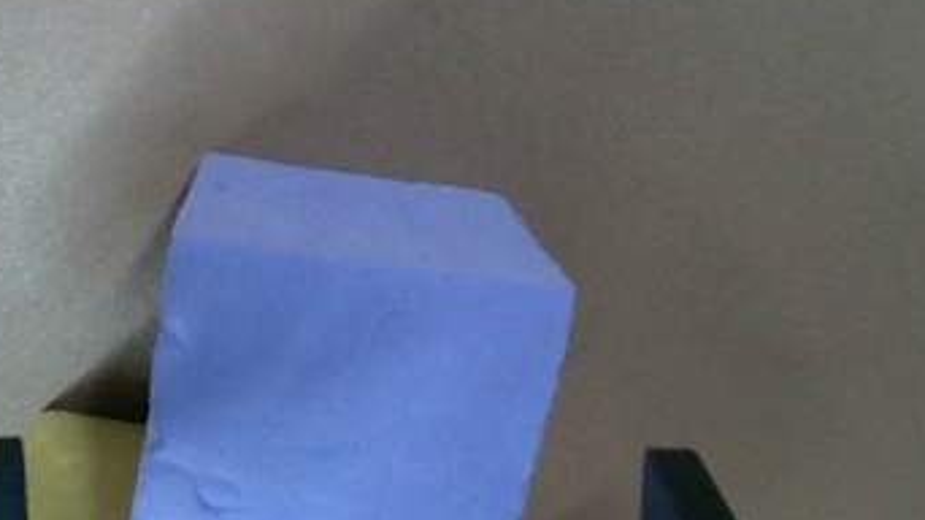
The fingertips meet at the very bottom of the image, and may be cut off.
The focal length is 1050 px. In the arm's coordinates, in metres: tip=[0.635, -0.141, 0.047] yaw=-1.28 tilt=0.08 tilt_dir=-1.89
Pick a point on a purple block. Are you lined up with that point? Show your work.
Purple block: pixel (336, 399)
Where the gripper would land: (334, 503)
Error right in the image ≈ 0.002 m
Error up in the image ≈ 0.019 m
Image right, in the arm's axes = (cos(yaw), sin(yaw)) = (cos(-1.28), sin(-1.28)) = (0.287, -0.958)
Image up, in the arm's axes = (-sin(yaw), cos(yaw)) = (0.958, 0.287)
Move = error right × image right + error up × image up = 0.002 × (0.287, -0.958) + 0.019 × (0.958, 0.287) = (0.019, 0.004) m
New position = tip + move = (0.635, -0.141) + (0.019, 0.004) = (0.654, -0.137) m
Distance to move = √(0.019² + 0.004²) = 0.019 m
Lined up (within 0.02 m)? 0.019 < 0.02, so yes
